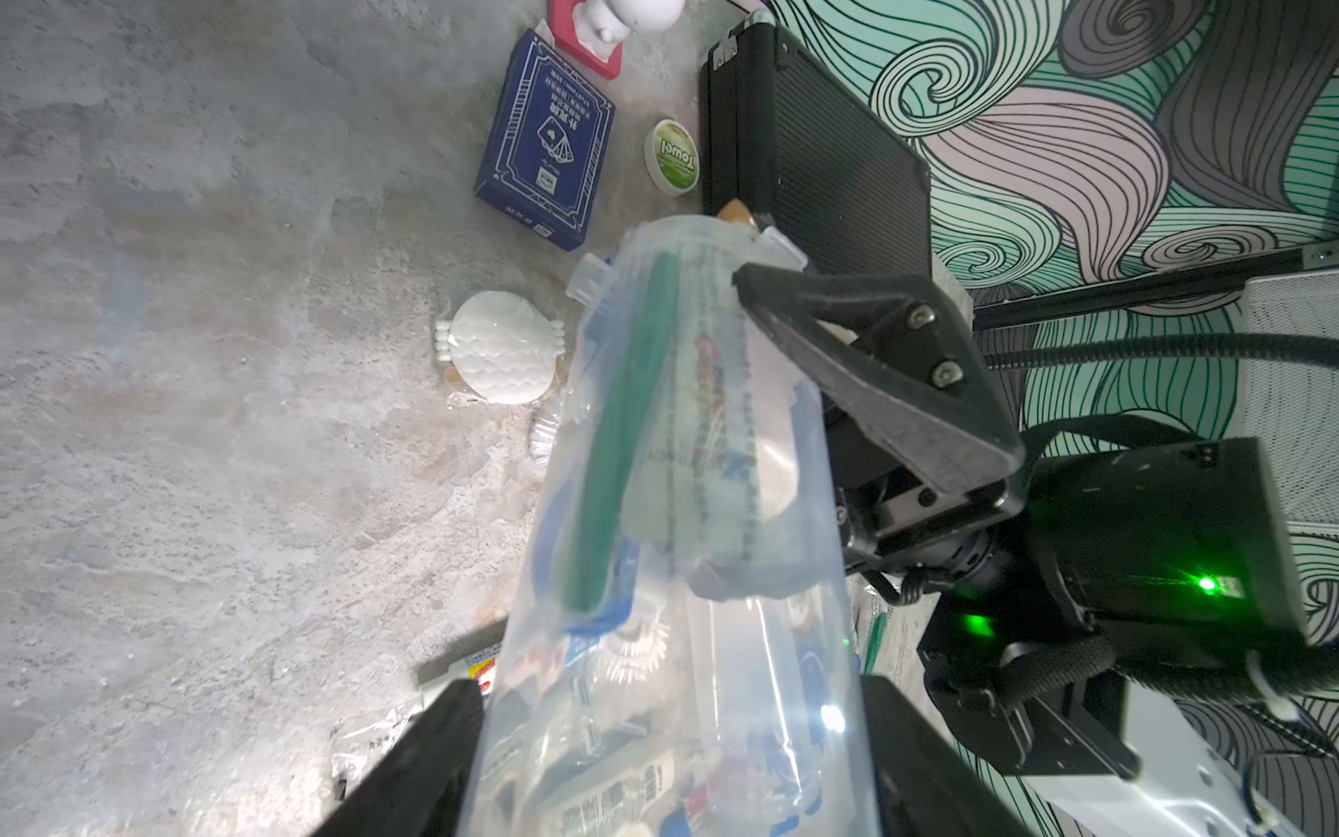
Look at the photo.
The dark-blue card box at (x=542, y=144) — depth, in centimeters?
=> 25.7 centimeters
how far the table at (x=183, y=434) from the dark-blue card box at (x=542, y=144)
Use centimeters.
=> 20.5 centimeters
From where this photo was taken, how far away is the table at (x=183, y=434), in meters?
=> 0.181 meters
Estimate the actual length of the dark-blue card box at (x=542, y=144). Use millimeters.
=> 94 millimeters
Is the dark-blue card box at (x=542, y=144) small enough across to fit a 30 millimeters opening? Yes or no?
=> no
